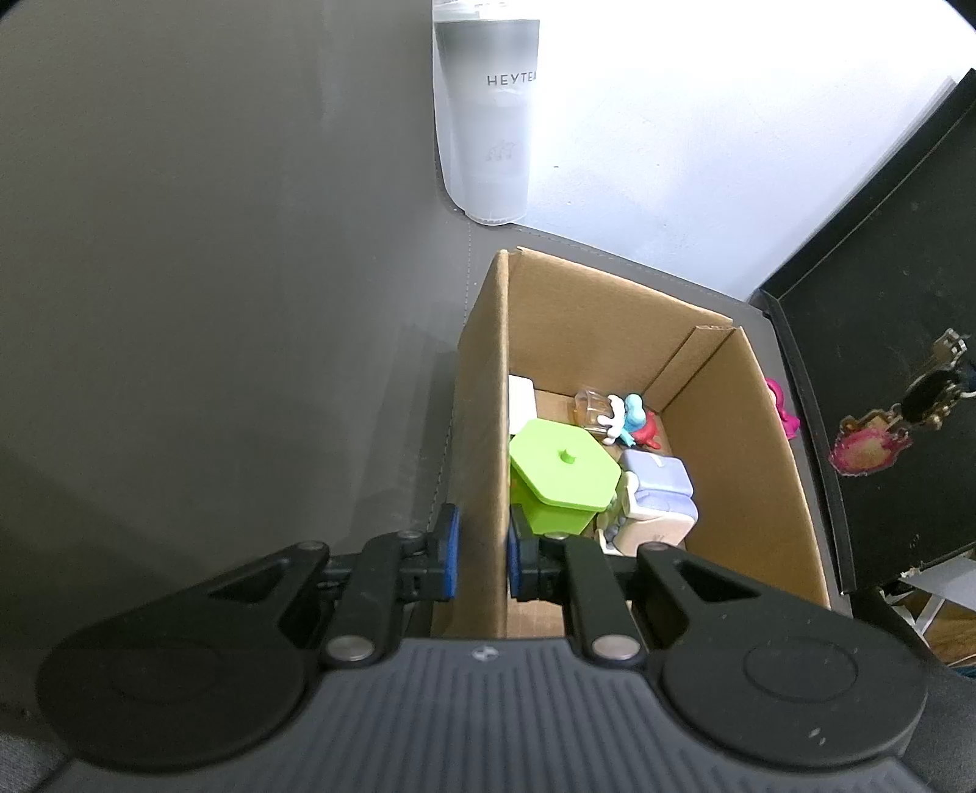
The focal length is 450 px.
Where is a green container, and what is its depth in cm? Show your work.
Pixel: (564, 477)
Opposite edges: (517, 434), (593, 516)
Span in pixels = sqrt((593 - 517)^2 + (516 - 434)^2) = 112 px
True span: about 5.0 cm
Depth = focal length * true span / span in pixels = 450 * 5.0 / 112 = 20.1 cm
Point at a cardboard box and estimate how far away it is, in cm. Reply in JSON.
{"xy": [567, 326], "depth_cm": 25.0}
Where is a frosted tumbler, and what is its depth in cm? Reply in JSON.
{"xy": [489, 59], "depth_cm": 25.9}
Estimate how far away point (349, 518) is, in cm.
20.9
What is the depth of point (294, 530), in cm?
17.6
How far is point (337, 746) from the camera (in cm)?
3.9
